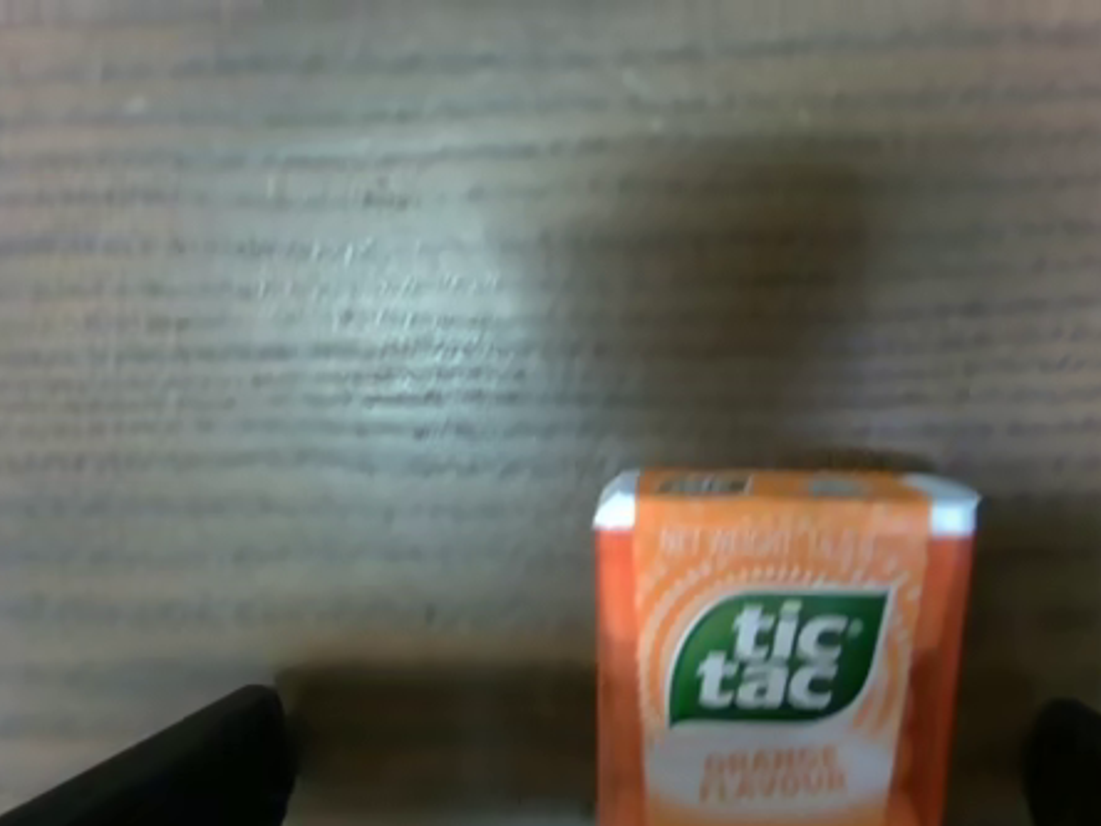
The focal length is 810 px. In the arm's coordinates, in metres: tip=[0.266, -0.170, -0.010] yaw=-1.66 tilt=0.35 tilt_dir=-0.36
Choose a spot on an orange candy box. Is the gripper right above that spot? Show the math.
Orange candy box: pixel (782, 683)
Where the gripper would land: (644, 746)
Offset right in the picture ≈ 0.013 m
Offset up in the picture ≈ 0.016 m
Picture right, in the arm's axes = (cos(yaw), sin(yaw)) = (cos(-1.66), sin(-1.66)) = (-0.089, -0.996)
Picture up, in the arm's axes = (-sin(yaw), cos(yaw)) = (0.996, -0.089)
Move = offset right × picture right + offset up × picture up = 0.013 × (-0.089, -0.996) + 0.016 × (0.996, -0.089) = (0.015, -0.014) m
Goal = tip + move = (0.266, -0.170) + (0.015, -0.014) = (0.281, -0.184) m
Length of the move = √(0.015² + (-0.014)²) = 0.021 m
Lined up (within 0.02 m)? 0.021 ≥ 0.02, so no
